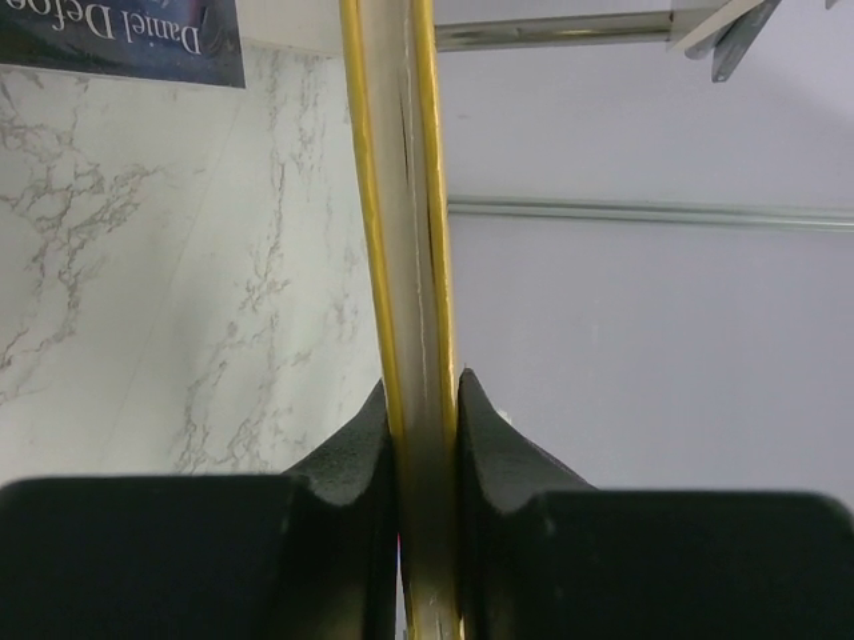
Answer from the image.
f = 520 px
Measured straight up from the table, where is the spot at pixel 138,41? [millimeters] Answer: 105 mm.
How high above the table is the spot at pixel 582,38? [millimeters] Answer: 258 mm.
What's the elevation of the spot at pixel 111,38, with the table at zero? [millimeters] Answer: 105 mm.
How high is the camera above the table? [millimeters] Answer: 279 mm.
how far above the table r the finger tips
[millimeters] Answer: 239 mm.
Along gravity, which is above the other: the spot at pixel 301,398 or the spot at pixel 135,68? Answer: The spot at pixel 135,68.
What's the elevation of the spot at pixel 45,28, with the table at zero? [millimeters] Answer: 105 mm.
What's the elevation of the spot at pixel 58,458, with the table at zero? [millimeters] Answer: 0 mm.
